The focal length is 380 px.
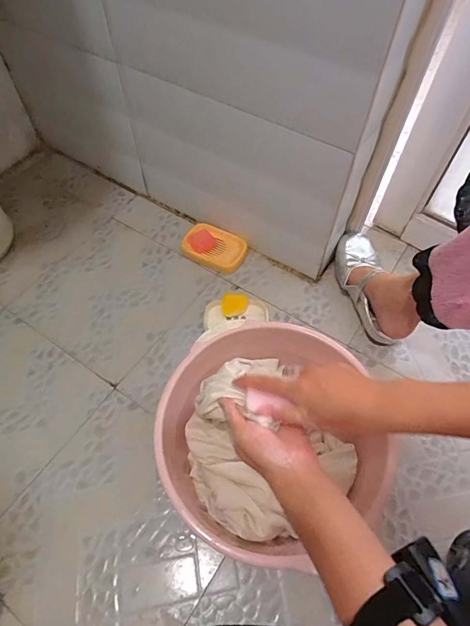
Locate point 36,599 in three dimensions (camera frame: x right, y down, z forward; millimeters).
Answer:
(-261, 377, 499)

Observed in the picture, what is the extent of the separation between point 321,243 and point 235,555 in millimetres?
496

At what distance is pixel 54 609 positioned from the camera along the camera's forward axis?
0.496 meters

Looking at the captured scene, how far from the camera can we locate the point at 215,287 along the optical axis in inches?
30.14

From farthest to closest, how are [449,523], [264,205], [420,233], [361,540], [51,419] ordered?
[420,233]
[264,205]
[51,419]
[449,523]
[361,540]

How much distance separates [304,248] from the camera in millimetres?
713

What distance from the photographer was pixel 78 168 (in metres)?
0.944

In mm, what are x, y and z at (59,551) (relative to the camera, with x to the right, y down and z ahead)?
(-245, 333, 530)

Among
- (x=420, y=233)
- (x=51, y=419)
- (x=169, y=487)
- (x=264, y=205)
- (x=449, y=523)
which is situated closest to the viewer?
(x=169, y=487)

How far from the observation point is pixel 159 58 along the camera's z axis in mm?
596

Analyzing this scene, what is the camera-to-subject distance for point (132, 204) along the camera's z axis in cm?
88.6

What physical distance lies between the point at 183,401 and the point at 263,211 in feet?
1.227

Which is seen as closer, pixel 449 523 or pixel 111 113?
pixel 449 523

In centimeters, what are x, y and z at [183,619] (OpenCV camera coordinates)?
(-6.7, 39.8, 49.1)

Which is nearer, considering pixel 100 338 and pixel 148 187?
pixel 100 338

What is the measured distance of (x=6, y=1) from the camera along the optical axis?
670mm

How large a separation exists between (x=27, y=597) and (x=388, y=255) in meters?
0.835

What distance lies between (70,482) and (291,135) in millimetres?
617

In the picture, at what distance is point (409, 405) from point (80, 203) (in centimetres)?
82.1

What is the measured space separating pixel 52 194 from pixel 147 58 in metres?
0.414

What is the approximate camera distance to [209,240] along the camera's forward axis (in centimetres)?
80.0

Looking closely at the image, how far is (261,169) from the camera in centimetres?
64.0

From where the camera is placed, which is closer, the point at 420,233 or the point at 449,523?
the point at 449,523
